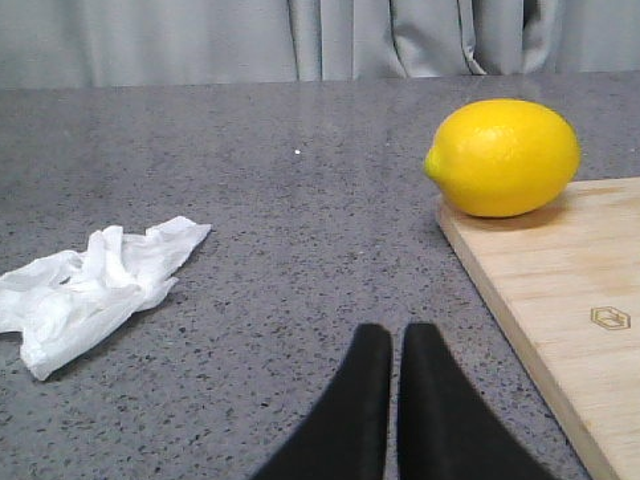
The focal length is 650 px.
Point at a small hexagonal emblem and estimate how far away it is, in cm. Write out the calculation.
Position in the image: (610, 317)
Opposite edges: (591, 318), (630, 318)
Apparent size = 630 - 591 = 39 px
Real size ≈ 1.7 cm
Distance from the camera = focal length * real size / apparent size = 650 * 1.7 / 39 = 28.3 cm
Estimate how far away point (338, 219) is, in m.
0.40
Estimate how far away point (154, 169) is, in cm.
46.4
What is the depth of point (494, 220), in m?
0.36
